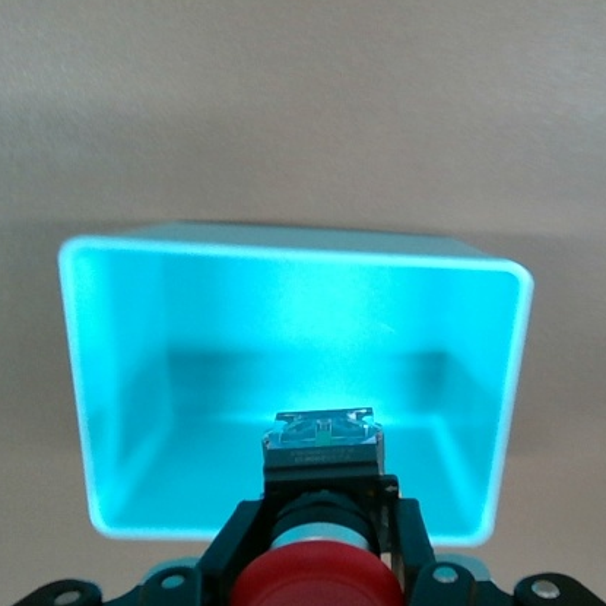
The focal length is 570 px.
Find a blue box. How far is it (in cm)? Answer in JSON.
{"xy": [208, 329], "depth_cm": 25.1}
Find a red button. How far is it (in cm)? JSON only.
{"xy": [324, 602], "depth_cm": 11.5}
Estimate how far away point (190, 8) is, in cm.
20.9
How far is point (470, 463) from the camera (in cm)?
22.6
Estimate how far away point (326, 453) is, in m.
0.15
